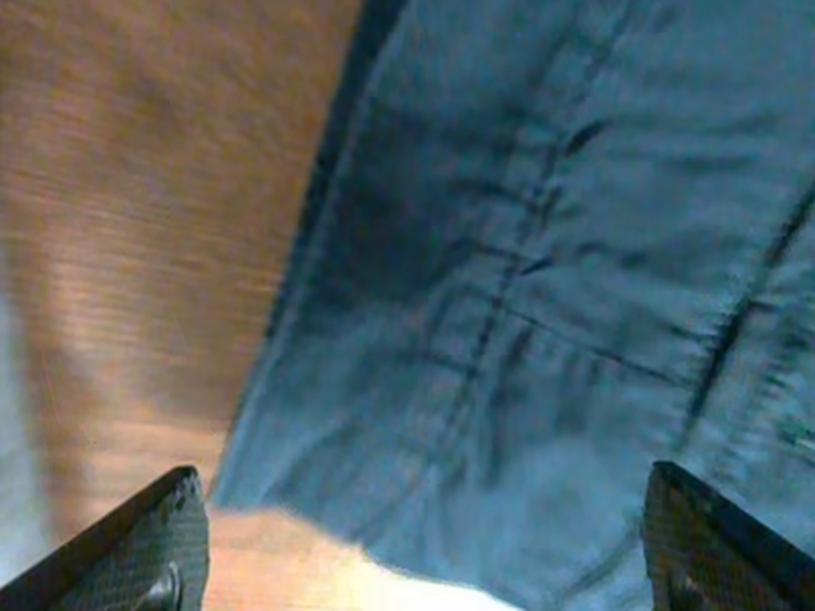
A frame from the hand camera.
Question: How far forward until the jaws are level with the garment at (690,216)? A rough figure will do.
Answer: About 10 centimeters.

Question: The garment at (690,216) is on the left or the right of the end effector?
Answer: Right.

